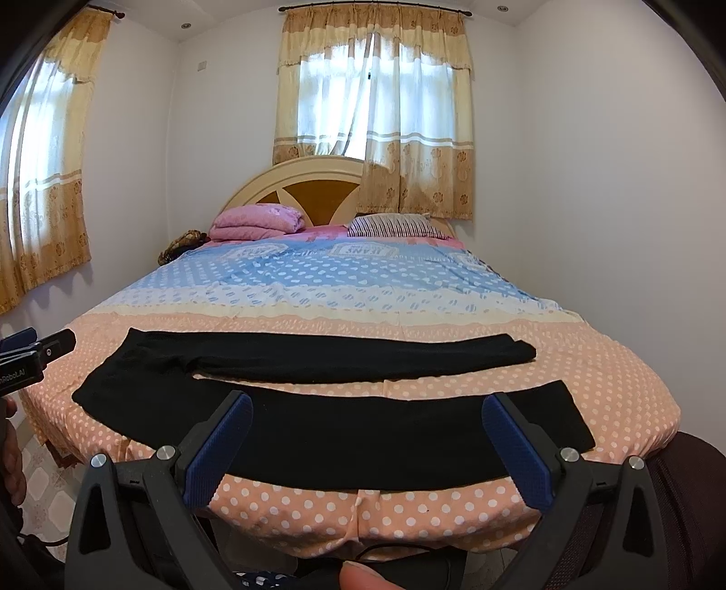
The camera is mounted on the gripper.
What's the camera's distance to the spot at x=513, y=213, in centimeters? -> 191
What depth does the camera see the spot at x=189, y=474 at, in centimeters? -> 6
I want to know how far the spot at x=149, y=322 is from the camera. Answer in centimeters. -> 58
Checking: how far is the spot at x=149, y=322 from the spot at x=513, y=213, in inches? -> 93
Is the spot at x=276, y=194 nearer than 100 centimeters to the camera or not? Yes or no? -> No
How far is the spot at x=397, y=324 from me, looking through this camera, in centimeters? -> 60
